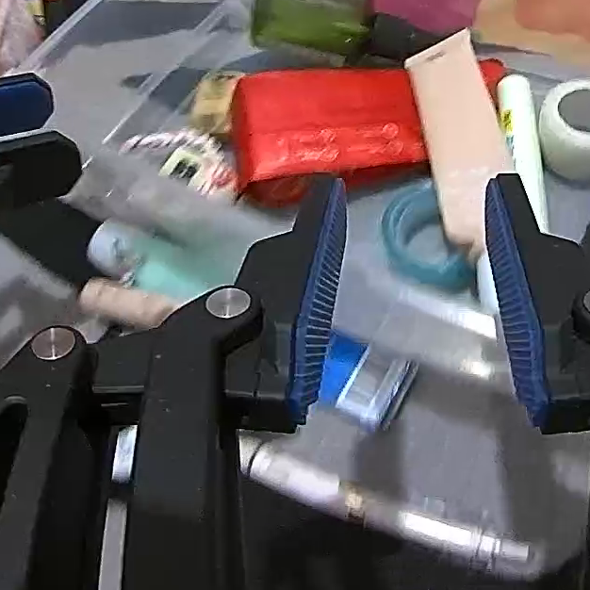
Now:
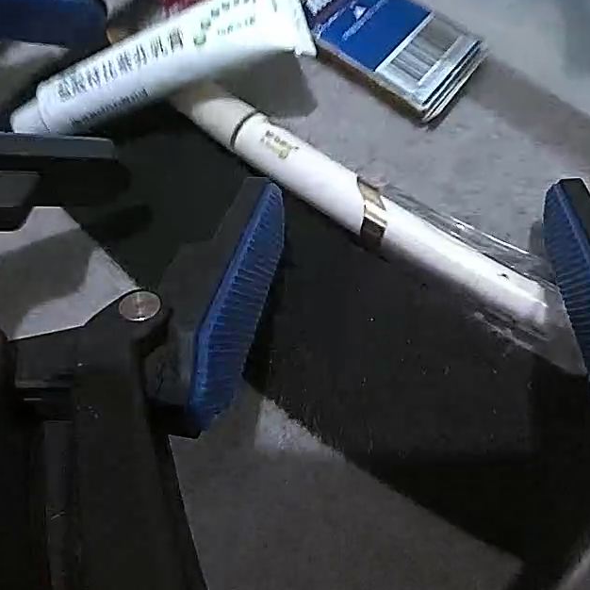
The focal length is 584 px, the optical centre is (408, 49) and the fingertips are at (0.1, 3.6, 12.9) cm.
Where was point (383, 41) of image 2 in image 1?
[336, 379]
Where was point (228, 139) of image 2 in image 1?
[245, 472]
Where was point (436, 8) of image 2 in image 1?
[372, 339]
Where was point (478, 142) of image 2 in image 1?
[424, 435]
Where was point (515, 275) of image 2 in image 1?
[461, 530]
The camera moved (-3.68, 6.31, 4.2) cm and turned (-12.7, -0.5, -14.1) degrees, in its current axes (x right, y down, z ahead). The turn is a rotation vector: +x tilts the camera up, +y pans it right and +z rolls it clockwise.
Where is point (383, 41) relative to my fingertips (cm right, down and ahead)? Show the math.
In image 1: (336, 379)
Lens distortion: too large to triangulate
Depth ≈ 15.0 cm
Right of the camera = (x − centre x) × depth / focal length = (383 − 408) × 15.0 / 584 = -0.6 cm
Down from the camera = (y − centre y) × depth / focal length = (41 − 49) × 15.0 / 584 = -0.2 cm
From the fingertips = (right, down, depth) − fingertips = (-0.6, -0.2, 15.0) − (0.1, 3.6, 12.9) = (-0.7, -3.8, 2.1) cm
Between the fingers? no
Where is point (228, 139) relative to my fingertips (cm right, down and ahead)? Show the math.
In image 1: (245, 472)
Lens distortion: too large to triangulate
Depth ≈ 13.0 cm
Right of the camera ≈ -4.2 cm
Down from the camera ≈ 2.1 cm
From the fingertips = (right, down, depth) − fingertips = (-4.2, 2.1, 13.0) − (0.1, 3.6, 12.9) = (-4.3, -1.5, 0.1) cm
Between the fingers? maybe
